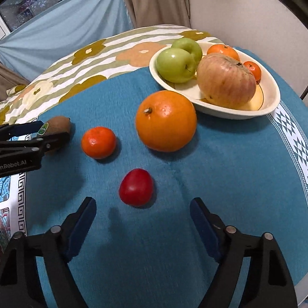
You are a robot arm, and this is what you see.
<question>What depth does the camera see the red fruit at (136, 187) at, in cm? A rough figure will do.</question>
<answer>12 centimetres</answer>
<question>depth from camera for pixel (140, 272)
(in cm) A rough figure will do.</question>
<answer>11 centimetres</answer>
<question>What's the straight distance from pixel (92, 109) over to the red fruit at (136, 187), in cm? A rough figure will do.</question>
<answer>16 centimetres</answer>
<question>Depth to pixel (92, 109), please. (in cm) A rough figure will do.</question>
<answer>21 centimetres</answer>
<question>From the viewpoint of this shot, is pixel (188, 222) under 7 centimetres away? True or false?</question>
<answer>false</answer>
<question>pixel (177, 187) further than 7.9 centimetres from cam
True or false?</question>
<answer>true</answer>
